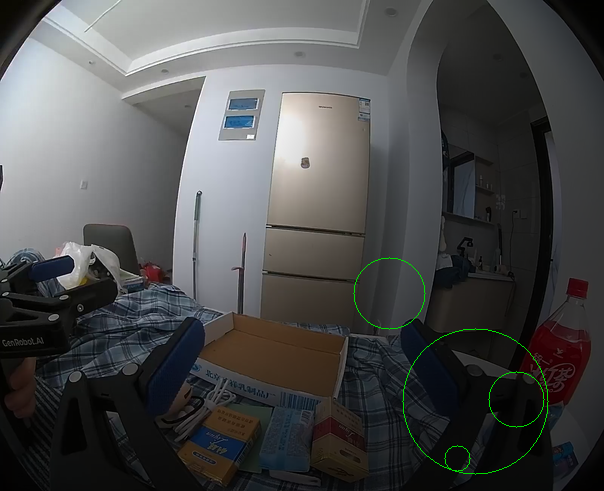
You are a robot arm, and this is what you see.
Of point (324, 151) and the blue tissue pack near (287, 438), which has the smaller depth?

blue tissue pack near (287, 438)

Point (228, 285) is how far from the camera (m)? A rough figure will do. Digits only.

1.8

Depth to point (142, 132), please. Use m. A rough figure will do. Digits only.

2.3

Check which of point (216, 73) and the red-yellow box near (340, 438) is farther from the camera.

point (216, 73)

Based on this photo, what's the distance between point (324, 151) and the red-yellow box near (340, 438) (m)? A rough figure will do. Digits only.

1.2

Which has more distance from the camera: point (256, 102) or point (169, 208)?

point (169, 208)

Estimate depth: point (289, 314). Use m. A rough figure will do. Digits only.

1.2

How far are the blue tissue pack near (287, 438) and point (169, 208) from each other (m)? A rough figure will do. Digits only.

3.8

